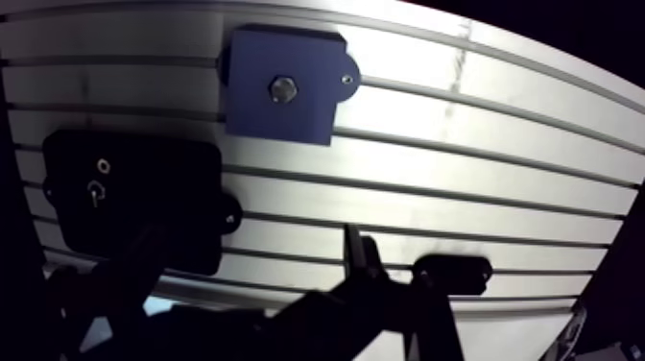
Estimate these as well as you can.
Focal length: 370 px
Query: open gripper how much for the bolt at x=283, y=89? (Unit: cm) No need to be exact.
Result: Best guess: 2 centimetres.
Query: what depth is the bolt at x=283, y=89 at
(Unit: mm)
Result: Its depth is about 233 millimetres.
